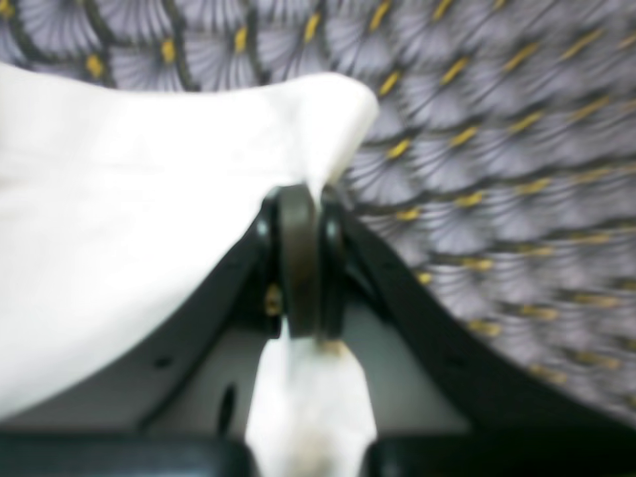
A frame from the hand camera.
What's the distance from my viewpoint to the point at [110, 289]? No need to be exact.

130 millimeters

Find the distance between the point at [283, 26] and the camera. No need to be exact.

143 millimeters

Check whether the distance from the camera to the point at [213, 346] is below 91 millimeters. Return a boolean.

true

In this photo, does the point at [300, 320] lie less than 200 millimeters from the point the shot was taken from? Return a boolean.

true

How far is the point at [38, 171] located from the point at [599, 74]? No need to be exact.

232 millimeters

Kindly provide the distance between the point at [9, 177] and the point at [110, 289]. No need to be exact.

54 millimeters

